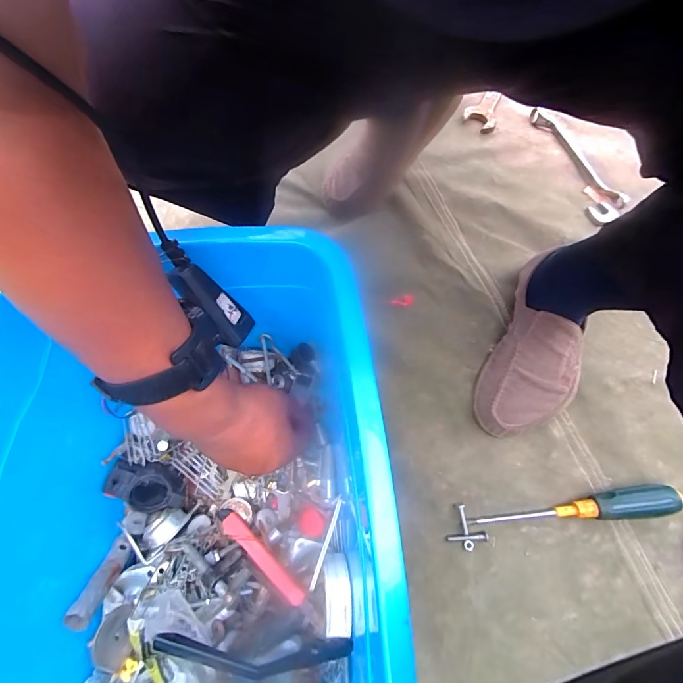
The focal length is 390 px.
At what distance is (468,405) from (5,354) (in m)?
0.446

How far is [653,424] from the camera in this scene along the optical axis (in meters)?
0.467

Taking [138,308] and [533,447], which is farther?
[533,447]

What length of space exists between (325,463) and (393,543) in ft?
0.656

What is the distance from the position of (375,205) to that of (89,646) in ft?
1.858

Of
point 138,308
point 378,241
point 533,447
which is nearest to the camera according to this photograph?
point 138,308

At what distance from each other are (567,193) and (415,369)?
1.249 feet

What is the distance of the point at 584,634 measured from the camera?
38.7 cm

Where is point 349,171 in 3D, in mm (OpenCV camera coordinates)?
(11, -236, 538)

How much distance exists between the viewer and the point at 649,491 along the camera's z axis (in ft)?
1.367

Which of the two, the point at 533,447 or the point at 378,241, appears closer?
the point at 533,447

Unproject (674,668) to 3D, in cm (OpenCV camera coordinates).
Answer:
(11.0, 10.9, 12.9)

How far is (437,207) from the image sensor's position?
0.576 meters

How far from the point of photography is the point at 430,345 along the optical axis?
0.494m

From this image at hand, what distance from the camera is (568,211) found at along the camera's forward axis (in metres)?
0.581

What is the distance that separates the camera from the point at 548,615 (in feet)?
1.288

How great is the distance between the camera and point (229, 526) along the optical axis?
0.390m

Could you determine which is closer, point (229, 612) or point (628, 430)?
point (229, 612)

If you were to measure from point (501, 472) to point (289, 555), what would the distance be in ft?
0.814

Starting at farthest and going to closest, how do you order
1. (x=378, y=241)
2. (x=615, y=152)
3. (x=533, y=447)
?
(x=615, y=152)
(x=378, y=241)
(x=533, y=447)

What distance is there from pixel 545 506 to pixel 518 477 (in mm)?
38

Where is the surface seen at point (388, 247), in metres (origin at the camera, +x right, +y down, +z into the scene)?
(0.066, -0.131, 0.543)

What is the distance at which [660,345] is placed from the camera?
50.6cm
